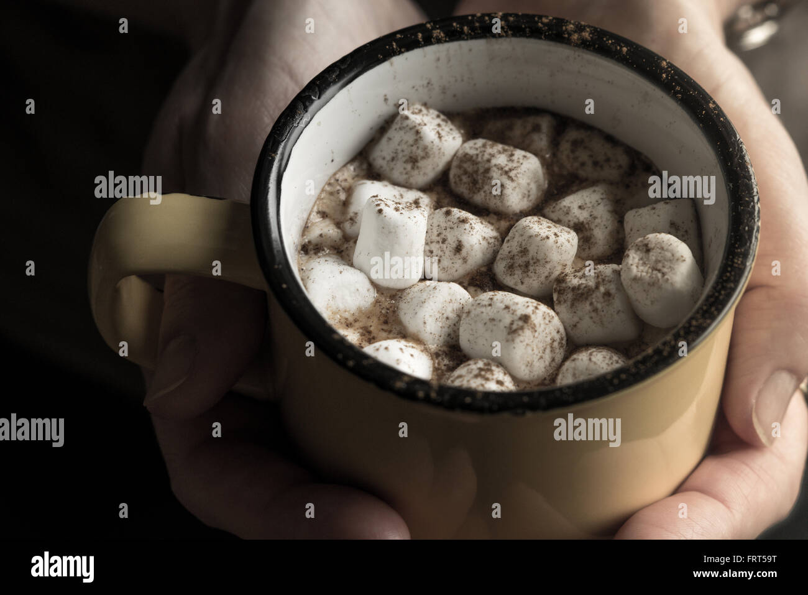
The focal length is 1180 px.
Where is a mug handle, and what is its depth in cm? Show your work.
Location: (162, 253)
Endpoints: (91, 309), (250, 223)
Size in pixels = √((250 − 91)² + (309 − 223)²) = 181 px
Actual size ≈ 3.1 cm
Depth = focal length × actual size ÷ size in pixels = 1180 × 3.1 ÷ 181 = 20.2 cm
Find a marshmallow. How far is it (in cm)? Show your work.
Location: (513, 334)
Endpoints: (465, 313), (563, 355)
Size in pixels = √((563 − 465)² + (355 − 313)²) = 107 px
Actual size ≈ 1.8 cm
Depth = focal length × actual size ÷ size in pixels = 1180 × 1.8 ÷ 107 = 19.9 cm
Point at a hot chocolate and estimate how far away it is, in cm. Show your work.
Location: (498, 250)
Endpoints: (301, 237), (699, 263)
Size in pixels = √((699 − 301)² + (263 − 237)²) = 399 px
Actual size ≈ 7.1 cm
Depth = focal length × actual size ÷ size in pixels = 1180 × 7.1 ÷ 399 = 21.0 cm
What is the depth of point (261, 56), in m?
0.29
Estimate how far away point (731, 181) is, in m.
0.19
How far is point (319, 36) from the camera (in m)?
0.30
